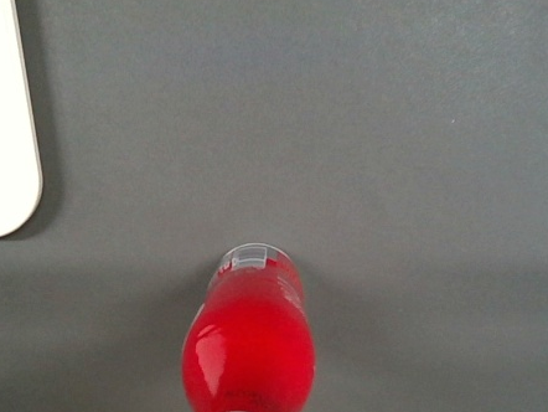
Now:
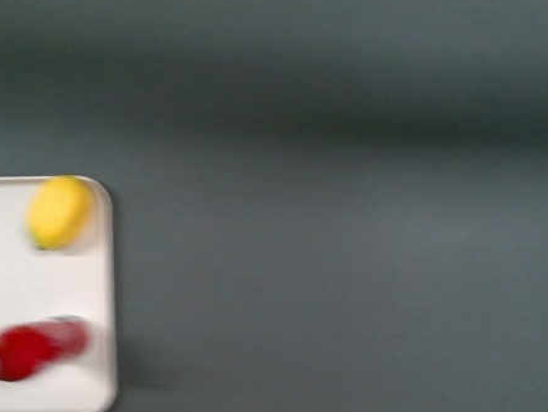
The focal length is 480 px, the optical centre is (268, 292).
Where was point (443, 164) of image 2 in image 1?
out of view
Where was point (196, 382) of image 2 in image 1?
[237, 158]
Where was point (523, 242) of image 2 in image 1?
out of view
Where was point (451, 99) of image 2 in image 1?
out of view
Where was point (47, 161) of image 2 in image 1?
out of view
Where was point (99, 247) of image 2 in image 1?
out of view
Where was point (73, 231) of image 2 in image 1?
out of view
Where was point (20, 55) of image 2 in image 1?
out of view
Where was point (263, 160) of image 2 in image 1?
out of view
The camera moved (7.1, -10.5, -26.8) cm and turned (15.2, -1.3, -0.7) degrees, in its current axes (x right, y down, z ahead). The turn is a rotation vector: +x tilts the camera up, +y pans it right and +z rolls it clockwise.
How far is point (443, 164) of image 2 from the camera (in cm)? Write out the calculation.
In image 1: out of view, so can't triangulate
Depth by eye ≈ 54.3 cm
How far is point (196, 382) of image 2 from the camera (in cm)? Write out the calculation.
In image 1: (237, 158)
Lens distortion: small
Without the rotation = (237, 158) rotated by (-15.2, 1.3, 0.7) degrees = (250, 288)
Parallax in y = 288 − 382 = -94 px
Pixels from centre = 288 − 292 = -4 px
Depth = (focal length × move down − pixels from centre × move ahead) ÷ parallax = (480 × (-10.5) − (-4) × (-26.8)) ÷ (-94) = (-5040 − 107.2) ÷ (-94) = -5147.2 ÷ (-94) = 54.8 cm
